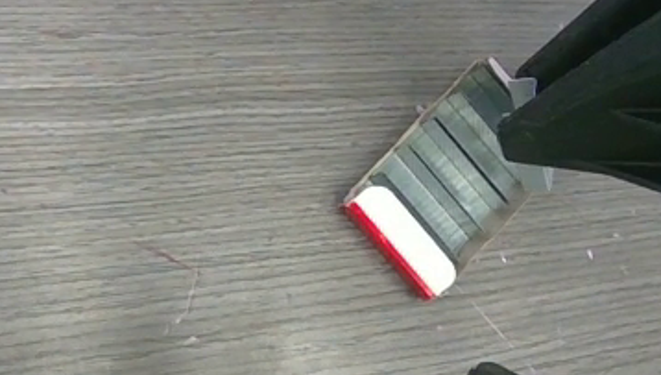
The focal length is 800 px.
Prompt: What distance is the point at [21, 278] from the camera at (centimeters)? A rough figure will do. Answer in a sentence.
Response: Looking through the camera, the point at [21, 278] is about 19 centimeters away.

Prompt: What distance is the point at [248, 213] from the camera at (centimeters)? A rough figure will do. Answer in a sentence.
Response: Looking through the camera, the point at [248, 213] is about 22 centimeters away.

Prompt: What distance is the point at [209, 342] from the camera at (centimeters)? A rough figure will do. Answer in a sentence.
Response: Looking through the camera, the point at [209, 342] is about 21 centimeters away.

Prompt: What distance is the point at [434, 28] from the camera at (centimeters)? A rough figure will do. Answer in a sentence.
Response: Looking through the camera, the point at [434, 28] is about 27 centimeters away.

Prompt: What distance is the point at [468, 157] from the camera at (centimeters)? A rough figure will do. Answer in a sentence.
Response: Looking through the camera, the point at [468, 157] is about 25 centimeters away.

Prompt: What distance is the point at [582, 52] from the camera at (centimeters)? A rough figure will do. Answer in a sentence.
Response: Looking through the camera, the point at [582, 52] is about 22 centimeters away.

